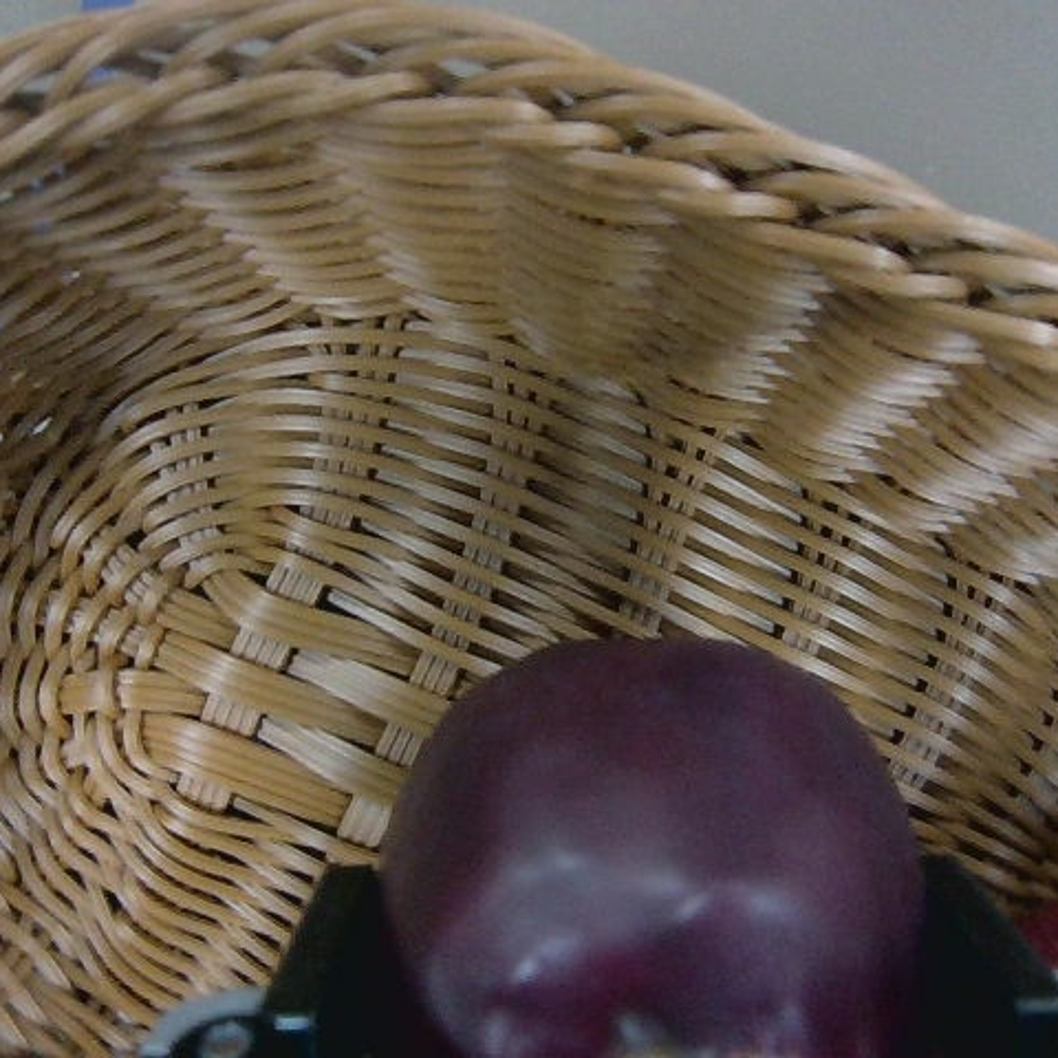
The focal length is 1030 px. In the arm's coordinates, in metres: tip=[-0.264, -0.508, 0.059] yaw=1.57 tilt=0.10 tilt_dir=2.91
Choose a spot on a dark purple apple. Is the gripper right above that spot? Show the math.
Dark purple apple: at (651, 849)
Going straight down, the gripper lands at: (635, 898)
Gap right in the image ≈ 0.000 m
Gap up in the image ≈ 0.017 m
Image right, in the arm's axes = (cos(yaw), sin(yaw)) = (cos(1.57), sin(1.57)) = (0.001, 1.000)
Image up, in the arm's axes = (-sin(yaw), cos(yaw)) = (-1.000, 0.001)
Move = gap right × image right + gap up × image up = 0.000 × (0.001, 1.000) + 0.017 × (-1.000, 0.001) = (-0.017, 0.000) m
New position = tip + move = (-0.264, -0.508) + (-0.017, 0.000) = (-0.281, -0.508) m
Distance to move = √((-0.017)² + 0.000²) = 0.017 m
Lined up (within 0.02 m)? 0.017 < 0.02, so yes
